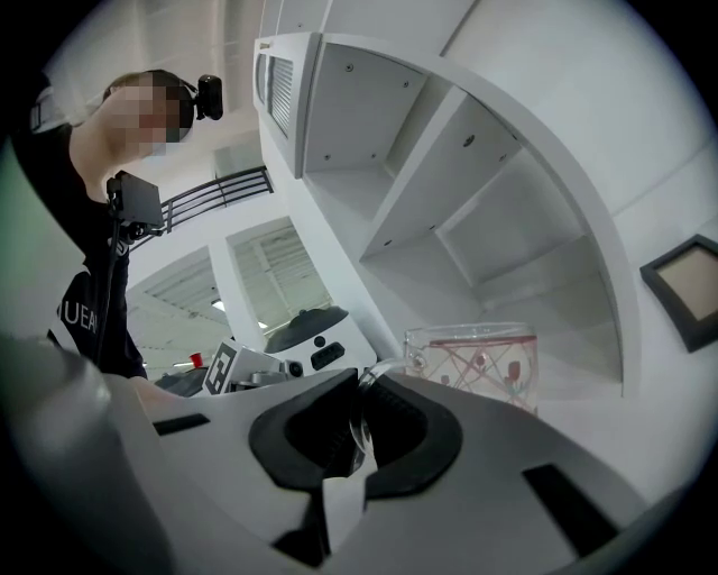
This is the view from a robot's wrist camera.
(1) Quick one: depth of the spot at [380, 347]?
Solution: 38.8 inches
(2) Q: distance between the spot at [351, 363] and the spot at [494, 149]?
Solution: 34.2 inches
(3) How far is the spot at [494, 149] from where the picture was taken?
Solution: 5.6 inches
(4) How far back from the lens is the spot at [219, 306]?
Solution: 96.3 inches
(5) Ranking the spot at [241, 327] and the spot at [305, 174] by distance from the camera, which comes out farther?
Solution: the spot at [241, 327]
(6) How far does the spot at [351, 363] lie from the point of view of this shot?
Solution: 31.0 inches
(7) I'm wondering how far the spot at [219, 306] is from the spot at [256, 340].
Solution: 74.0 inches
